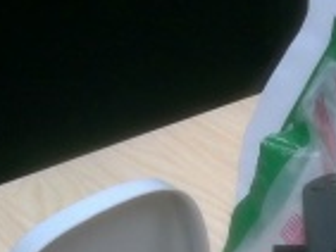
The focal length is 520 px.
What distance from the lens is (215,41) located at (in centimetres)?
115.8

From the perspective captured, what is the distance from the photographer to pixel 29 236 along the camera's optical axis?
0.17 m

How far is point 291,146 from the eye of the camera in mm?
134

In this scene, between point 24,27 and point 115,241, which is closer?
point 115,241

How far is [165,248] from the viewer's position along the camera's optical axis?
0.20 metres

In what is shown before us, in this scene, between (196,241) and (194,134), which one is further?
(194,134)

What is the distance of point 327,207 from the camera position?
9.2 cm

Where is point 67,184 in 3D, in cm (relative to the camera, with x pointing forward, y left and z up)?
(51.7, 9.0, -5.6)

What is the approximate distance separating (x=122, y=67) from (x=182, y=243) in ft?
2.76

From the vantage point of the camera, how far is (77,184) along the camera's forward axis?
1.690 feet

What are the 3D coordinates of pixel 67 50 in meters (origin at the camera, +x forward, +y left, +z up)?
(0.954, 0.160, 0.123)

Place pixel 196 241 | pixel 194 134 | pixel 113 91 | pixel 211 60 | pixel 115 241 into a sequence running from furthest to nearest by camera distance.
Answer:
pixel 211 60 → pixel 113 91 → pixel 194 134 → pixel 196 241 → pixel 115 241

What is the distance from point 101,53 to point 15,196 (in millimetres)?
521

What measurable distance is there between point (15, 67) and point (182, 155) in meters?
0.46

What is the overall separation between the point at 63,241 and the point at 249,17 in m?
1.10

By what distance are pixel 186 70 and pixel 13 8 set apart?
368 mm

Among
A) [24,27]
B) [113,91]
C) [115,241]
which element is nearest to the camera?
[115,241]

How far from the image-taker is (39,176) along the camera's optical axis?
534 millimetres

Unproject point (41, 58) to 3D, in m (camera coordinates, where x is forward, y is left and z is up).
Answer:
(0.929, 0.196, 0.107)

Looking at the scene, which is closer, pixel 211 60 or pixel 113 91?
pixel 113 91

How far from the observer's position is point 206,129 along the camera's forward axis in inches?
22.93

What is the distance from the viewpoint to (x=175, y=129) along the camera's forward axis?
1.933 feet

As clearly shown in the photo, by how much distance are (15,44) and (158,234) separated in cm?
75.4
